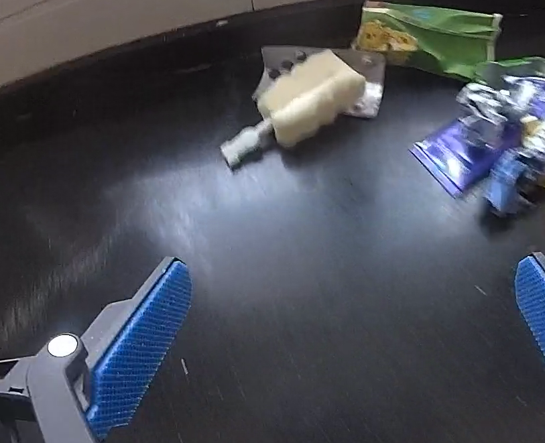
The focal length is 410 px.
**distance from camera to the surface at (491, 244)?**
252mm or so.

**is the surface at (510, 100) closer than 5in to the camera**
no

